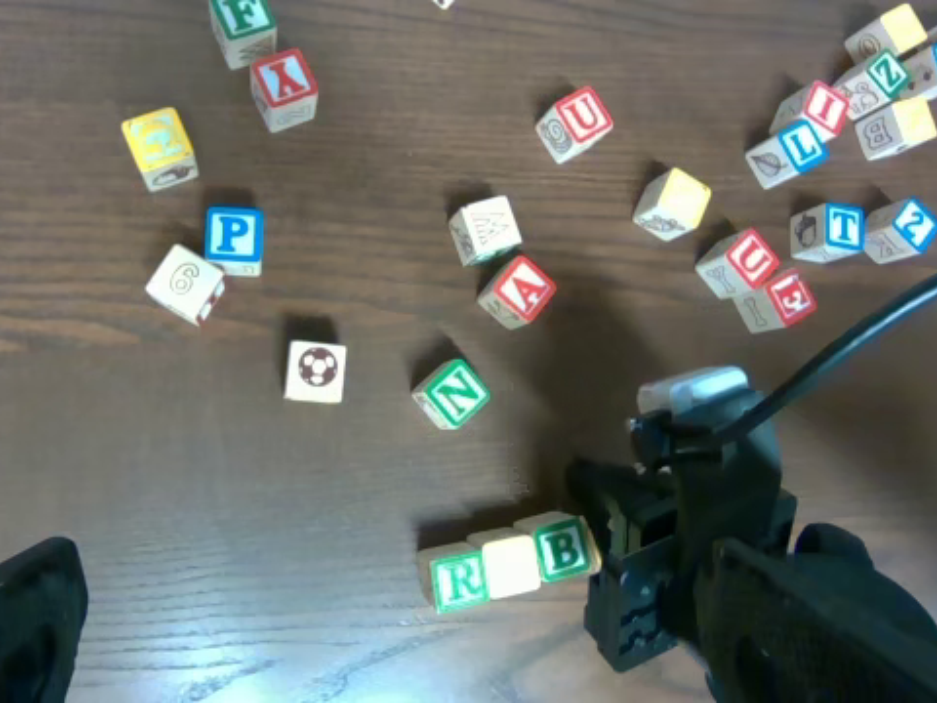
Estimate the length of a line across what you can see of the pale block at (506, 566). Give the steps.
True span ≈ 3.5 cm
Opposite edges: (497, 530), (513, 594)
Span in the image = √((513 - 497)² + (594 - 530)²) = 66 px
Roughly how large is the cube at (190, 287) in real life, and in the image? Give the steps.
True span ≈ 3.3 cm
Opposite edges: (160, 267), (214, 303)
Span in the image = √((214 - 160)² + (303 - 267)²) = 65 px
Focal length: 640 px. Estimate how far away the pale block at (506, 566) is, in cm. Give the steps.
Distance from the camera = focal length × true span / span in the image = 640 × 3.5 / 66 = 33.9 cm
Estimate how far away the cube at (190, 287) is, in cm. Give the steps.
Distance from the camera = focal length × true span / span in the image = 640 × 3.3 / 65 = 32.5 cm
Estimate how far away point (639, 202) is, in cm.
42.3
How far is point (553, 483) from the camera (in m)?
0.389
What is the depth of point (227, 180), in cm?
37.5
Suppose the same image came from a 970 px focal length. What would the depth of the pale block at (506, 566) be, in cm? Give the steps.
Distance from the camera = focal length × true span / span in the image = 970 × 3.5 / 66 = 51.4 cm
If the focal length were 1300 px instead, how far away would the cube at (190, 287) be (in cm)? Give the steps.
Distance from the camera = focal length × true span / span in the image = 1300 × 3.3 / 65 = 66.0 cm
